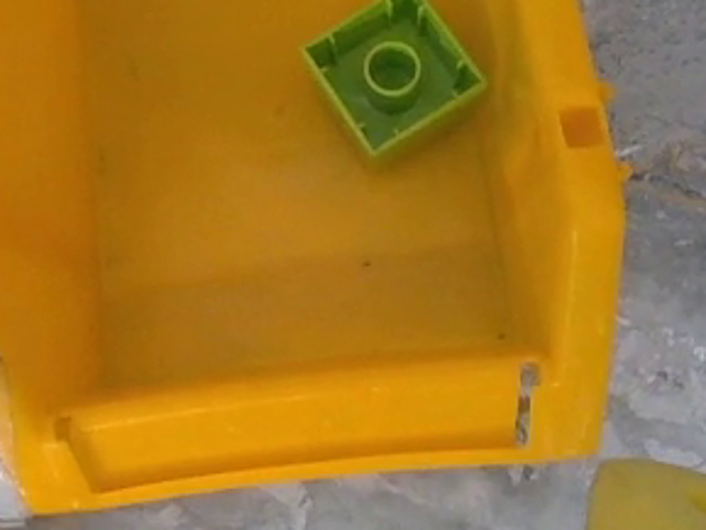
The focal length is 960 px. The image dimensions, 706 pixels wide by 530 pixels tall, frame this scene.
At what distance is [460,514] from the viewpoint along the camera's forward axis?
0.232 m

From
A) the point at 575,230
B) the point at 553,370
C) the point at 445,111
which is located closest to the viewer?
the point at 575,230

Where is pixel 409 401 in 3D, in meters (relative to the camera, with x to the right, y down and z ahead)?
(0.011, 0.027, 0.196)

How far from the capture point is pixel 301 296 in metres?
0.236

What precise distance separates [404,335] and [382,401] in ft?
0.133

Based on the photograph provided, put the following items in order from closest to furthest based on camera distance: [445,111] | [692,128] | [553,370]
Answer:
[553,370]
[445,111]
[692,128]

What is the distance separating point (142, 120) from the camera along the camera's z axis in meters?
0.243

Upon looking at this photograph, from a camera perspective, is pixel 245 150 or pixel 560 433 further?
pixel 245 150

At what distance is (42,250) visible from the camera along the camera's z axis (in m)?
0.198

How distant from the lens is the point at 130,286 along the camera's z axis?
0.238 meters

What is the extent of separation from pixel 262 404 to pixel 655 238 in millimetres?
107

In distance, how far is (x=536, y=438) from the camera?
0.654 ft

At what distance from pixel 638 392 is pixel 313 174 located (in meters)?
0.093

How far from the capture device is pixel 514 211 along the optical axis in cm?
21.2

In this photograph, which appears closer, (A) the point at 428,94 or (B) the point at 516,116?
(B) the point at 516,116

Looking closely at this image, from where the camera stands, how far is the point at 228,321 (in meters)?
0.236

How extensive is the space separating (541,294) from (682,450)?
2.54 inches

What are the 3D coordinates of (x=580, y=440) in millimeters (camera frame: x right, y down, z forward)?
(45, 35, 200)

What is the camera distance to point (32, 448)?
7.42 inches

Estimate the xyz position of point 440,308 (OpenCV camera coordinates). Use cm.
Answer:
(2.1, 1.0, 23.4)

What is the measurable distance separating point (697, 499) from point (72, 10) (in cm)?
20.1

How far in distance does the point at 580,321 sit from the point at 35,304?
10.5 cm

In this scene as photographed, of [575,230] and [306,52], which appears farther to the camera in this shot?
[306,52]
